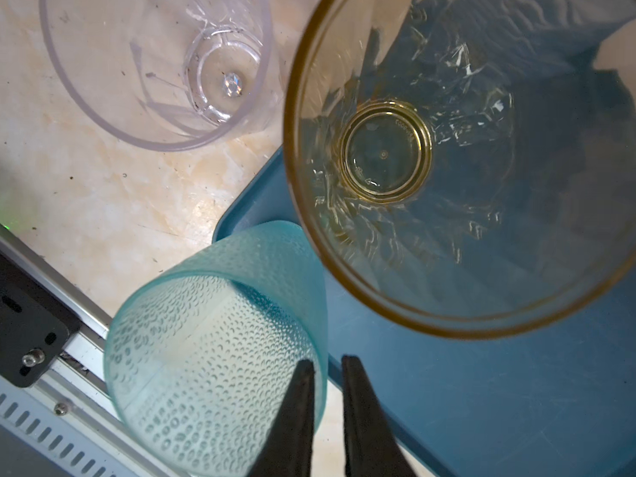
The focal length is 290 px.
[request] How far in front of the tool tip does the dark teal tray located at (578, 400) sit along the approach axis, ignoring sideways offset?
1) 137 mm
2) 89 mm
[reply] 2) 89 mm
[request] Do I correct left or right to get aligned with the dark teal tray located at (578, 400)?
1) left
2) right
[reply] 2) right
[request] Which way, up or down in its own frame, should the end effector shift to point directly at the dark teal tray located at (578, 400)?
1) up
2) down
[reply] 2) down
